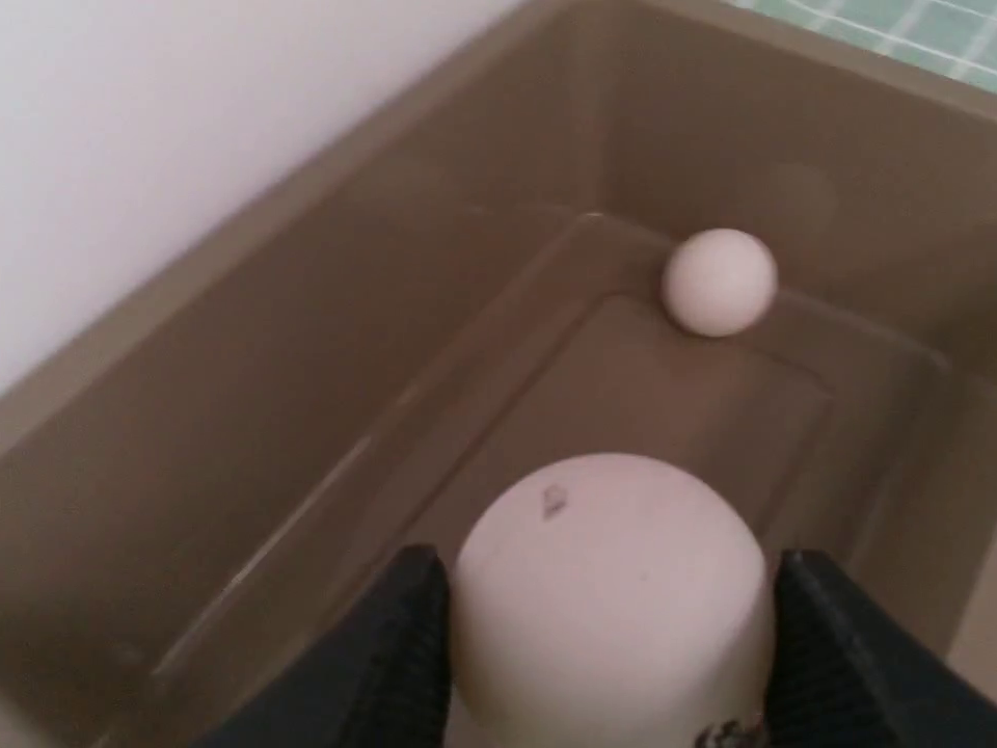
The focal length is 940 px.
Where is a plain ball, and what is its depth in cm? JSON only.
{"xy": [718, 284], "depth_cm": 33.6}
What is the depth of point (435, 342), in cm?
33.7
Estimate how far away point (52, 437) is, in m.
0.218
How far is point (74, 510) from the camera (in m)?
0.229
